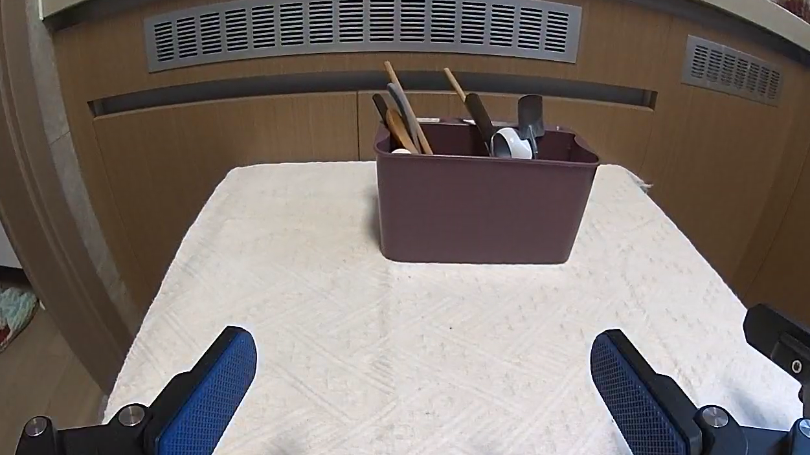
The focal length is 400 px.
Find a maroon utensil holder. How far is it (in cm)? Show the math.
Position in the image: (458, 204)
Edges: (378, 190), (588, 195)
Span in the image = √((588 − 378)² + (195 − 190)²) = 210 px
Actual span ≈ 17.8 cm
Distance = focal length × actual span ÷ span in the image = 400 × 17.8 ÷ 210 = 33.9 cm
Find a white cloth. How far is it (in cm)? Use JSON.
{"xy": [421, 447], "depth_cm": 20.6}
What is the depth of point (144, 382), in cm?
21.6
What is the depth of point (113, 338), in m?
0.565
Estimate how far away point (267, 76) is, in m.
0.477
